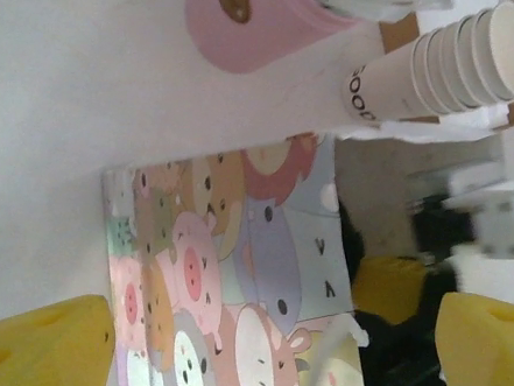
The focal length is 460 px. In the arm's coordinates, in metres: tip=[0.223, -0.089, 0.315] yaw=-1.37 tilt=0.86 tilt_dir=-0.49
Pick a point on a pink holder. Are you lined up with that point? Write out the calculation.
Pink holder: pixel (250, 9)
Spot straight below the gripper: (31, 252)
Offset right in the image ≈ 0.126 m
Offset up in the image ≈ 0.185 m
Image right, in the arm's axes = (cos(yaw), sin(yaw)) = (cos(-1.37), sin(-1.37)) = (0.199, -0.980)
Image up, in the arm's axes = (-sin(yaw), cos(yaw)) = (0.980, 0.199)
Move = offset right × image right + offset up × image up = 0.126 × (0.199, -0.980) + 0.185 × (0.980, 0.199) = (0.206, -0.087) m
Target = tip + move = (0.223, -0.089) + (0.206, -0.087) = (0.429, -0.176) m
Length of the move = √(0.206² + (-0.087)²) = 0.224 m
Lined up (within 0.02 m)? 0.224 ≥ 0.02, so no
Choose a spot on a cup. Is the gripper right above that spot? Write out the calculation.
Cup: pixel (379, 91)
Spot straight below the gripper: (31, 252)
Offset right in the image ≈ 0.316 m
Offset up in the image ≈ 0.159 m
Image right, in the arm's axes = (cos(yaw), sin(yaw)) = (cos(-1.37), sin(-1.37)) = (0.199, -0.980)
Image up, in the arm's axes = (-sin(yaw), cos(yaw)) = (0.980, 0.199)
Move = offset right × image right + offset up × image up = 0.316 × (0.199, -0.980) + 0.159 × (0.980, 0.199) = (0.219, -0.278) m
Target = tip + move = (0.223, -0.089) + (0.219, -0.278) = (0.442, -0.367) m
Length of the move = √(0.219² + (-0.278)²) = 0.354 m
Lined up (within 0.02 m)? 0.354 ≥ 0.02, so no
